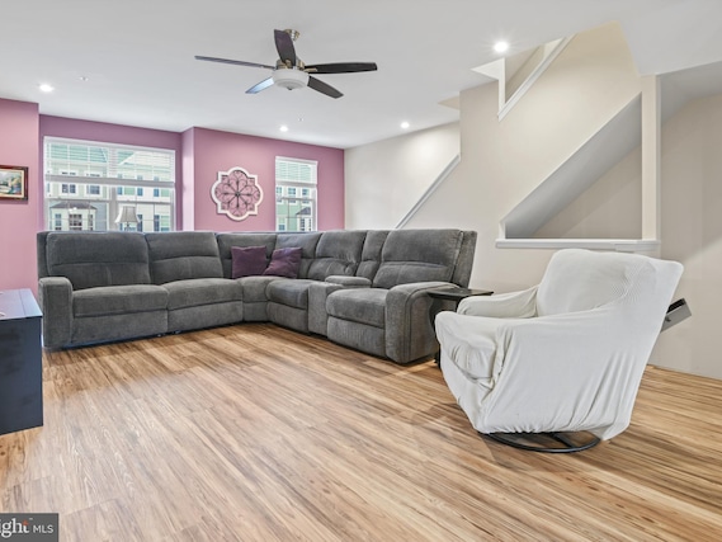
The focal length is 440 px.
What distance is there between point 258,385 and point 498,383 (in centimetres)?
168

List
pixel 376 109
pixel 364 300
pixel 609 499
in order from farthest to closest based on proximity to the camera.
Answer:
pixel 376 109 → pixel 364 300 → pixel 609 499

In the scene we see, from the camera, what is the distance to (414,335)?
344 cm

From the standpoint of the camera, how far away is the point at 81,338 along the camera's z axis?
400cm

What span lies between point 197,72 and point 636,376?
466 centimetres

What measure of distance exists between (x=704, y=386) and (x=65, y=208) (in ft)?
25.1

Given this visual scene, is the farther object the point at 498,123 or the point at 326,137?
the point at 326,137

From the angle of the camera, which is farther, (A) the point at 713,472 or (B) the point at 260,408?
(B) the point at 260,408

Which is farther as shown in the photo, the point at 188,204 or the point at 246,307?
the point at 188,204

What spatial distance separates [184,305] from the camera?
179 inches

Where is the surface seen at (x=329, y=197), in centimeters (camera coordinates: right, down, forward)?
(-61, -142, 863)

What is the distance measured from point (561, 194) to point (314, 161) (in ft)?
16.8

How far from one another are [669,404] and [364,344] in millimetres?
2141

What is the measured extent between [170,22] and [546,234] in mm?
3958

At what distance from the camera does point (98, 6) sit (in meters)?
3.26

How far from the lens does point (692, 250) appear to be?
3.50 metres

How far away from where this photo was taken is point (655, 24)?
115 inches

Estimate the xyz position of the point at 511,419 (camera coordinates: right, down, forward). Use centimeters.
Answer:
(69, 68, 201)

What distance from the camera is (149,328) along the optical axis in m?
4.33

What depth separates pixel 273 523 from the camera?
1.55 m

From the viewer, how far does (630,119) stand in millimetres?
3522

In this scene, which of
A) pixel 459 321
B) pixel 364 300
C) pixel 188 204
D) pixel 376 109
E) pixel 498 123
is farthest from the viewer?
pixel 188 204

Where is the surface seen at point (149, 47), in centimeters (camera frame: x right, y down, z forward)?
(-186, -197, 399)
